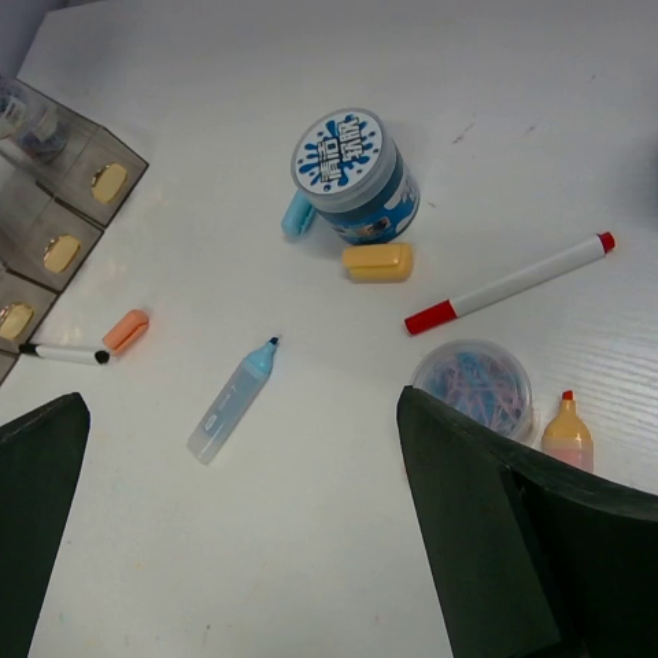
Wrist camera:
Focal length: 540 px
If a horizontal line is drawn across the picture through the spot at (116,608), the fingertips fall above it.
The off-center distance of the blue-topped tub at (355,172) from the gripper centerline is 62 mm to the right.
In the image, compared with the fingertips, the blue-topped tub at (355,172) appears higher.
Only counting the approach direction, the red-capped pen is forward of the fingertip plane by 142 mm.
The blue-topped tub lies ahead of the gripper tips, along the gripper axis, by 195 mm.
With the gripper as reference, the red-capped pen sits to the right.
